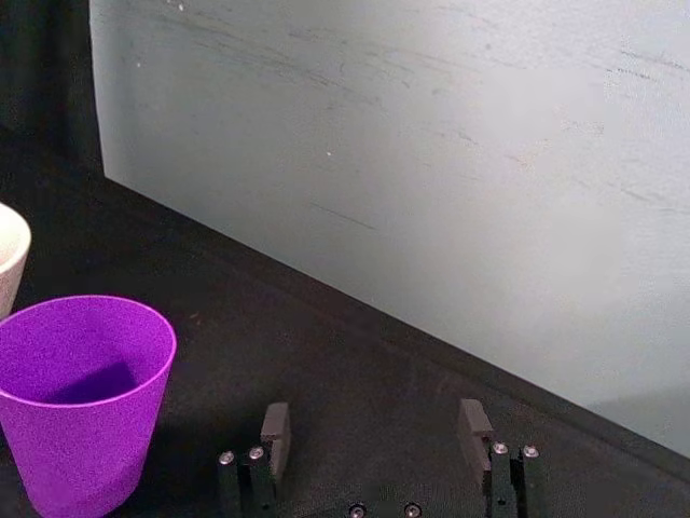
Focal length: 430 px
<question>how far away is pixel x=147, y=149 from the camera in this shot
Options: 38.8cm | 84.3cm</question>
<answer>84.3cm</answer>
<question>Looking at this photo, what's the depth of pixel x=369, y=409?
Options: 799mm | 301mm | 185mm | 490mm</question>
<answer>301mm</answer>
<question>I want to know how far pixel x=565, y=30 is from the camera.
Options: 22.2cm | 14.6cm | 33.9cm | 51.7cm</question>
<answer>51.7cm</answer>
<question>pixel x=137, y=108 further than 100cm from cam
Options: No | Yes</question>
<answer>No</answer>
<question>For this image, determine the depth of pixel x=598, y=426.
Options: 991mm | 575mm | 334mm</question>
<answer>334mm</answer>
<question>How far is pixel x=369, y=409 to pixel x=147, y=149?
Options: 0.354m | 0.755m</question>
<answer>0.755m</answer>
